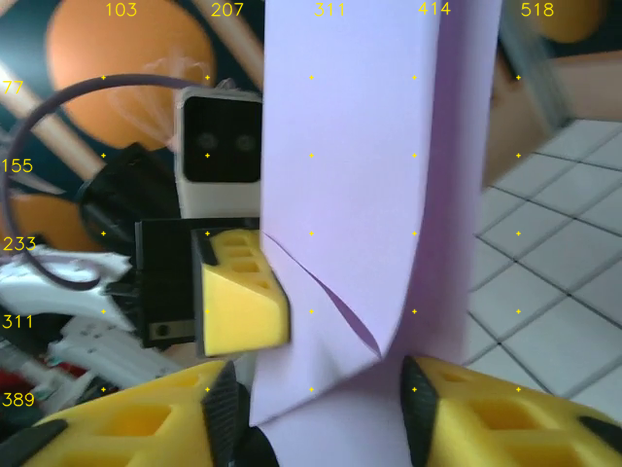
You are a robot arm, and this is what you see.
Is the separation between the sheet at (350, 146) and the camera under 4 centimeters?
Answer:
nope
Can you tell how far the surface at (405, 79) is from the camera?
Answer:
Looks like 6.9 centimeters.
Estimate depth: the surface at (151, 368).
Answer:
About 45.3 centimeters from the camera.
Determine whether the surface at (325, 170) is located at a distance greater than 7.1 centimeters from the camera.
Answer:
yep
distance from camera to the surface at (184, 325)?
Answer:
I'd estimate 19.6 centimeters.
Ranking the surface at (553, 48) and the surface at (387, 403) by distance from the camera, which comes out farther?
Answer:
The surface at (553, 48).
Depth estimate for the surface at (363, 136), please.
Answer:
Roughly 8.2 centimeters.
